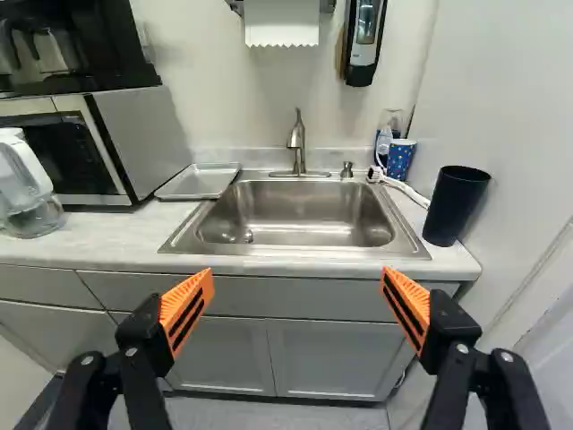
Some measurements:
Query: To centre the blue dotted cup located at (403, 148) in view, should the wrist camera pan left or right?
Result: right
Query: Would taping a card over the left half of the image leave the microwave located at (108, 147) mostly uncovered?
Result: no
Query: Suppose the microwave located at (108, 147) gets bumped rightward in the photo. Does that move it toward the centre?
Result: yes
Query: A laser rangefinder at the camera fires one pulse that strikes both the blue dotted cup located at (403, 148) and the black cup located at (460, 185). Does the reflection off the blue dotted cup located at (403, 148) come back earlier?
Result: no
